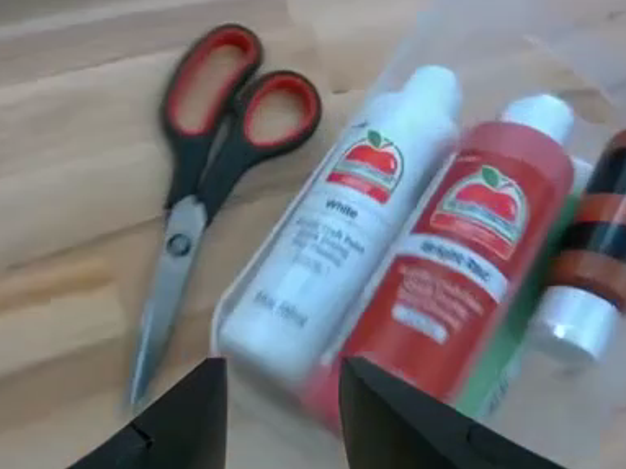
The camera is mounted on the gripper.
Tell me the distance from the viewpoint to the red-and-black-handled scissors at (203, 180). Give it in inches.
It's 10.2 inches away.

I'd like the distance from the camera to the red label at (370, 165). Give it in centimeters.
About 20.4 centimeters from the camera.

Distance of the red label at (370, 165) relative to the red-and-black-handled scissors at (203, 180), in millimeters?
Around 87 millimeters, point to point.

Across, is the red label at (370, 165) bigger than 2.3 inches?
Nope.

